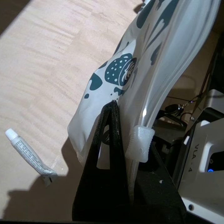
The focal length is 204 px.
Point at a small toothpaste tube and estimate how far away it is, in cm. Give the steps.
Position in the image: (30, 155)
Endpoints: (8, 129), (51, 178)
Span in the image = sqrt((51 - 8)^2 + (178 - 129)^2) = 65 px
True span ≈ 7.0 cm
Depth = focal length * true span / span in the image = 204 * 7.0 / 65 = 22.0 cm
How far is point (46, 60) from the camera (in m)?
0.258
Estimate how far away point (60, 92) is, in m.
0.250
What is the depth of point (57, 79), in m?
0.254
